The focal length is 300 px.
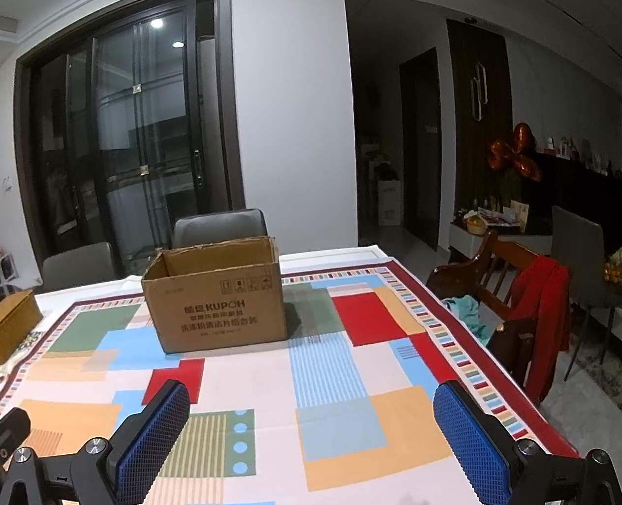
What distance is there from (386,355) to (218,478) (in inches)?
12.13

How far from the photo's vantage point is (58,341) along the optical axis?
52.1 centimetres

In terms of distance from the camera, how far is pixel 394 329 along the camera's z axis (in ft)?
1.687

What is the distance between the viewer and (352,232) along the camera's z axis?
1.658m

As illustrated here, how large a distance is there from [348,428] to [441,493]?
0.471 ft

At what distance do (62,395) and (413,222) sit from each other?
355.9 centimetres

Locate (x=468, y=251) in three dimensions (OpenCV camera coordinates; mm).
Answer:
(1263, -39, 2213)

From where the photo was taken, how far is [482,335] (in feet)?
2.438

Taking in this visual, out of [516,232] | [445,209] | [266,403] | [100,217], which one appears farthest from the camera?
[445,209]

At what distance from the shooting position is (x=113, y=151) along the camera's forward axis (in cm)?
144.4

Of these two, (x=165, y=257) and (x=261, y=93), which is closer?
(x=165, y=257)

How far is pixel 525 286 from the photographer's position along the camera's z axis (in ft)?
2.090

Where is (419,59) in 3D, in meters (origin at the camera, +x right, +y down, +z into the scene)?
(1.102, -2.052, 2.560)

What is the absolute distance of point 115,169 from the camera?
1484 millimetres

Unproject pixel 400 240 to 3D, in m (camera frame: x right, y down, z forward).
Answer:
(0.979, -0.149, 3.249)

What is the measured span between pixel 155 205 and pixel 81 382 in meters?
1.387

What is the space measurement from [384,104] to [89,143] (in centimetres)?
334.8

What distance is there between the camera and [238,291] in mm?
459

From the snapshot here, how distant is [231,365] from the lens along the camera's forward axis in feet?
1.476

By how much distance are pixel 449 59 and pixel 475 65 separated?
0.761 ft

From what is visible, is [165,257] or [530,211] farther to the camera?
[530,211]

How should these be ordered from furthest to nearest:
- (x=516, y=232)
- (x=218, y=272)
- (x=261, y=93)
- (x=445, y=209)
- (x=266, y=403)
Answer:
1. (x=445, y=209)
2. (x=516, y=232)
3. (x=261, y=93)
4. (x=218, y=272)
5. (x=266, y=403)

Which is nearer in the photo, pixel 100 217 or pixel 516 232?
pixel 100 217
